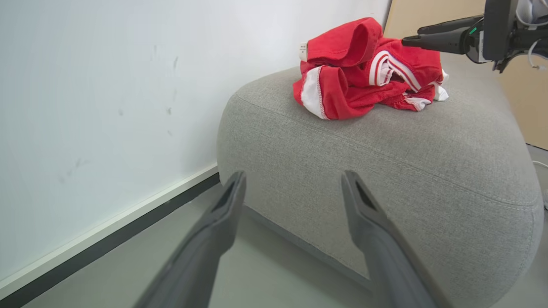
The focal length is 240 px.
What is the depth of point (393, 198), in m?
0.332
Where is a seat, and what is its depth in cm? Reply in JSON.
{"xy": [396, 179], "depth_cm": 32.9}
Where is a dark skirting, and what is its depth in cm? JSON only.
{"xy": [99, 249], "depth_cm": 46.3}
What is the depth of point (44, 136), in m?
0.332
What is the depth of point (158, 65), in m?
0.434
